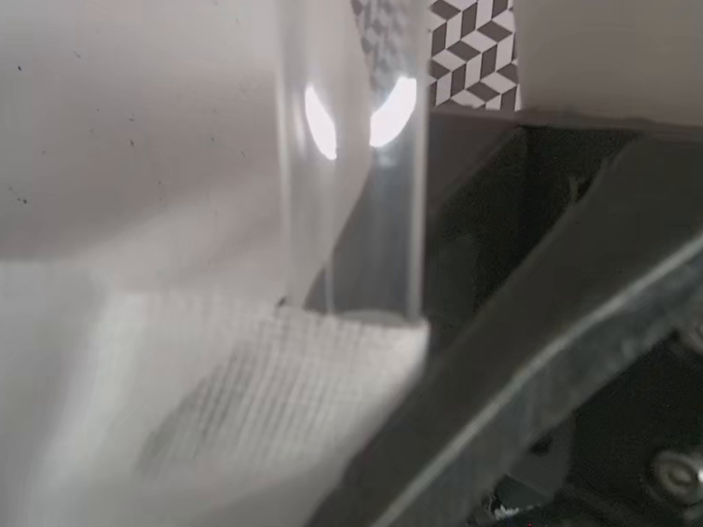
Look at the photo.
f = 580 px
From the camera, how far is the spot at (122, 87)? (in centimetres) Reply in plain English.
The depth is 31.2cm.
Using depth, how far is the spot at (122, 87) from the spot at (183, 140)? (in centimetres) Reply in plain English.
Around 4.6cm, point to point.
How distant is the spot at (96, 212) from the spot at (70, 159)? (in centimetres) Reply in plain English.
approx 2.7cm
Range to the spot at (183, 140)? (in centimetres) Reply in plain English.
Looks like 34.0cm.
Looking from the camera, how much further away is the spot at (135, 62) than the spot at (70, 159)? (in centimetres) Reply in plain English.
Just about 5.9cm.
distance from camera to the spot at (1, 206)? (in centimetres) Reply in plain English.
Its depth is about 22.9cm.
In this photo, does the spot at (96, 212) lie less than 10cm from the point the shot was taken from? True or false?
false
